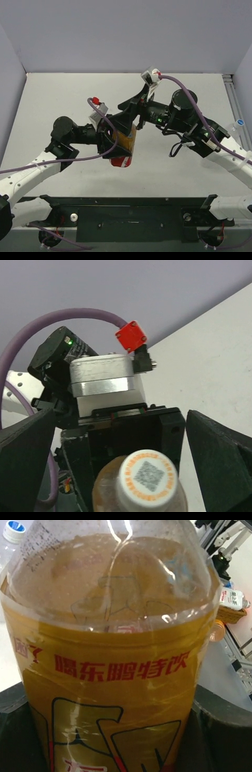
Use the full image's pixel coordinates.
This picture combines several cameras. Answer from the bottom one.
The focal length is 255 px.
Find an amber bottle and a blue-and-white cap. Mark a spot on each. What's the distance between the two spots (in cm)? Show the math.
Amber bottle: pixel (111, 636), depth ≈ 5.5 cm
Blue-and-white cap: pixel (14, 530), depth ≈ 39.0 cm
Gap across the image ≈ 23.1 cm
Depth gap = 39.0 - 5.5 = 33.5 cm
Total distance = √(gap across the image² + depth gap²) = √(23.1² + 33.5²) = 40.7 cm
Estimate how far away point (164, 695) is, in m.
0.07
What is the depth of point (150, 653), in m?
0.06
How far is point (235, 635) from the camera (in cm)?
263.9
